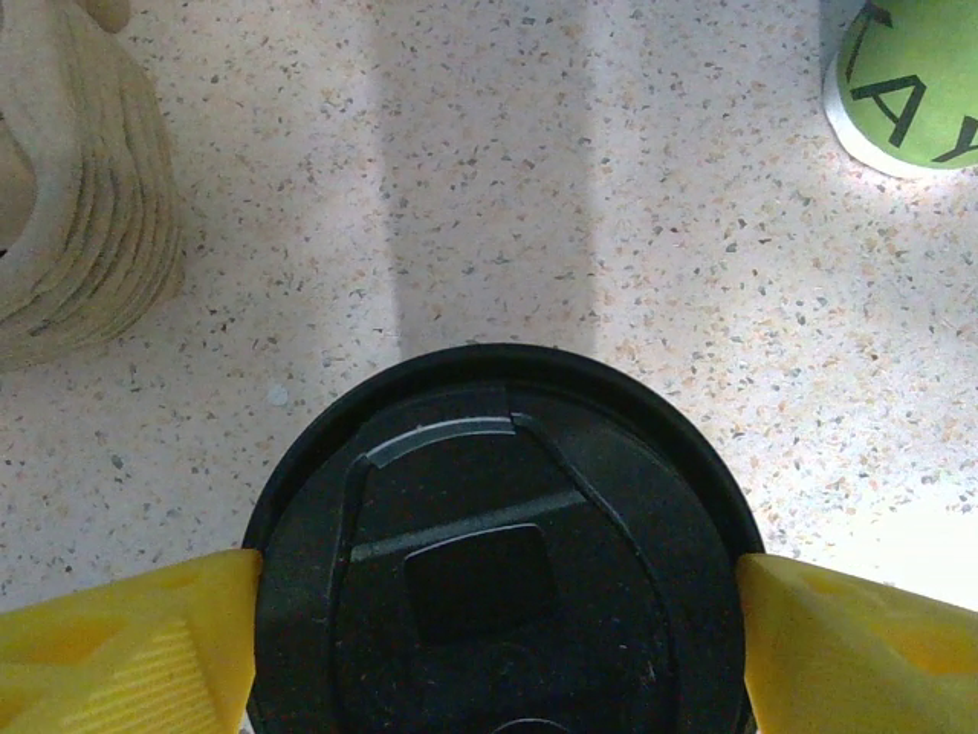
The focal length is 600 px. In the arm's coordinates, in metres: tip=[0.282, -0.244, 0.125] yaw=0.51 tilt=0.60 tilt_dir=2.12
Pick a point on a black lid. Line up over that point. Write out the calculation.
Black lid: at (500, 535)
Where the gripper would land: (497, 584)
Offset right in the image ≈ 0.000 m
Offset up in the image ≈ 0.008 m
Image right, in the arm's axes = (cos(yaw), sin(yaw)) = (cos(0.51), sin(0.51)) = (0.873, 0.488)
Image up, in the arm's axes = (-sin(yaw), cos(yaw)) = (-0.488, 0.873)
Move = offset right · image right + offset up · image up = 0.000 · (0.873, 0.488) + 0.008 · (-0.488, 0.873) = (-0.004, 0.007) m
New position = tip + move = (0.282, -0.244) + (-0.004, 0.007) = (0.278, -0.237) m
Distance to move = √((-0.004)² + 0.007²) = 0.008 m
Lined up to begin with (within 0.02 m)? 0.008 < 0.02, so yes
